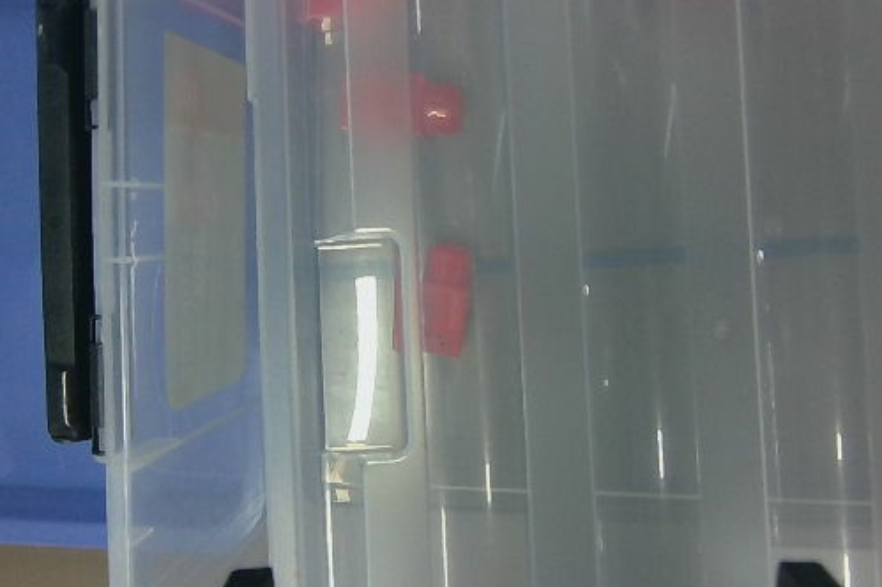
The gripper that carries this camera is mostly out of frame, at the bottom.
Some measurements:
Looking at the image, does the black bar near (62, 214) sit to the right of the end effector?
no
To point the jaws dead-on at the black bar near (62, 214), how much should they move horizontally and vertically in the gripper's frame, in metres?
left by 0.163 metres / up by 0.068 metres
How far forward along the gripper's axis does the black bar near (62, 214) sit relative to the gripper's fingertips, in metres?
around 0.157 metres
